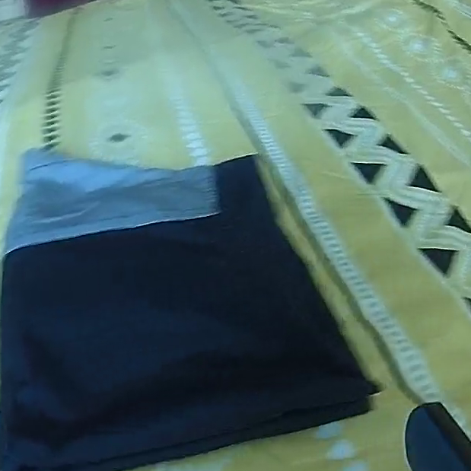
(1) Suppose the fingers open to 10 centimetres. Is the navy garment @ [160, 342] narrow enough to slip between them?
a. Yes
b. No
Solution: b. No
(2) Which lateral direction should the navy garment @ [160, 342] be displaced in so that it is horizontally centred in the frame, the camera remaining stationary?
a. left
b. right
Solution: b. right
